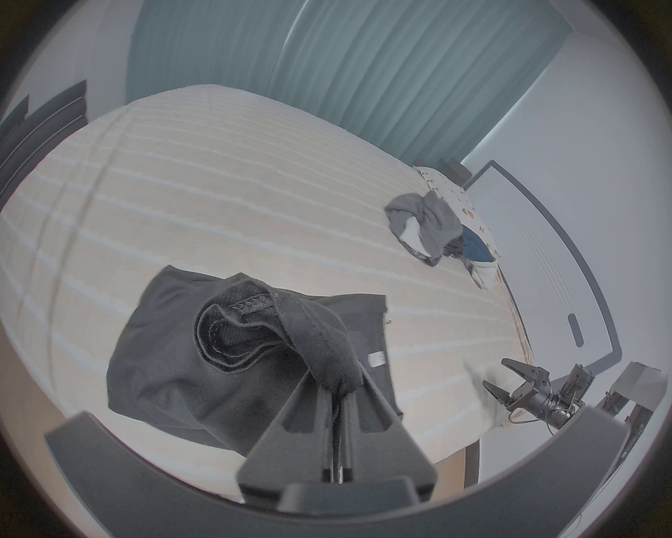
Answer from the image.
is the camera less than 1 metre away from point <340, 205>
yes
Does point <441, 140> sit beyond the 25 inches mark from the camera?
yes
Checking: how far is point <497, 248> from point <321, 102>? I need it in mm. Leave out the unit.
1559
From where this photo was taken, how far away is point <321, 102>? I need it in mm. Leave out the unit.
1056
